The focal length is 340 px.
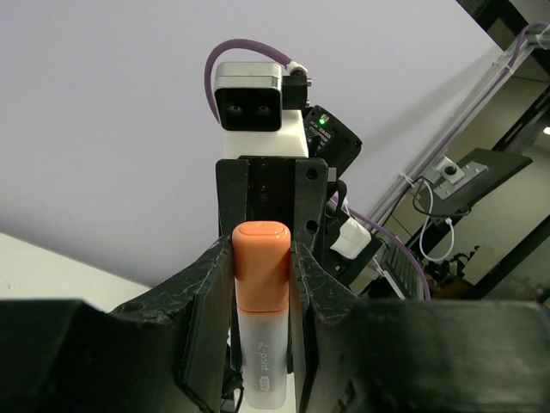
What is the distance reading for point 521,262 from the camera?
333.1 cm

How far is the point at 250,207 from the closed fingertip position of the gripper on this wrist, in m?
0.085

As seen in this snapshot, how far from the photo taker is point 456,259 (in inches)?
155.81

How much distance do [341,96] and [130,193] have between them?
493mm

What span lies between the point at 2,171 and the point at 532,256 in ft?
13.498

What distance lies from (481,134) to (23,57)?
346.0 cm

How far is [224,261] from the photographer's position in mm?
117

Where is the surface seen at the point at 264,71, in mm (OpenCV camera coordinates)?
(-7, -86, 210)

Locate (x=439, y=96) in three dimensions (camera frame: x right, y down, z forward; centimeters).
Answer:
(35.3, -24.1, 71.8)

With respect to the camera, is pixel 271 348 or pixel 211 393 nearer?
pixel 211 393

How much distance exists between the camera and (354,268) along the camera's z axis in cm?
57.3

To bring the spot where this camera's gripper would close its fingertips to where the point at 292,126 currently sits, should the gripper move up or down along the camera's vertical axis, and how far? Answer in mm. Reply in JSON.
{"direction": "up", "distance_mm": 74}

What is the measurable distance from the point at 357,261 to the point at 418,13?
1.586 feet

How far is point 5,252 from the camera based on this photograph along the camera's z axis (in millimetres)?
659

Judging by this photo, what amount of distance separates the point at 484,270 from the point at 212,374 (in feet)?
13.953

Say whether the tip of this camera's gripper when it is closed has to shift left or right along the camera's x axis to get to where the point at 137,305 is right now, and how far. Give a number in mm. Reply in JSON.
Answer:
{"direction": "left", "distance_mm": 25}

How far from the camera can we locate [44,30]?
0.579 metres

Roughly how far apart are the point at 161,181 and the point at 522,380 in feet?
2.489

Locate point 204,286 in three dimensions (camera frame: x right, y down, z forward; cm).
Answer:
(-1.9, 2.1, 9.1)

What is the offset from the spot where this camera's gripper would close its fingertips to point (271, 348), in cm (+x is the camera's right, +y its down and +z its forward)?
(0.4, 5.1, 1.4)

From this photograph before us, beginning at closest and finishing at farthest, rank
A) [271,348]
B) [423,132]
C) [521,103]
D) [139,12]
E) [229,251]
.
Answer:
[229,251], [271,348], [139,12], [423,132], [521,103]

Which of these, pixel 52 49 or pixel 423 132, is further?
pixel 423 132

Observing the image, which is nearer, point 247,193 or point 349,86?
point 247,193

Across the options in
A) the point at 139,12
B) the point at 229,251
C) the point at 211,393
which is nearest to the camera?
the point at 211,393

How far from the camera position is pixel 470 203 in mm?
668

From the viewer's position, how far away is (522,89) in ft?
9.920

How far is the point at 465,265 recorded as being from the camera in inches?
150.36
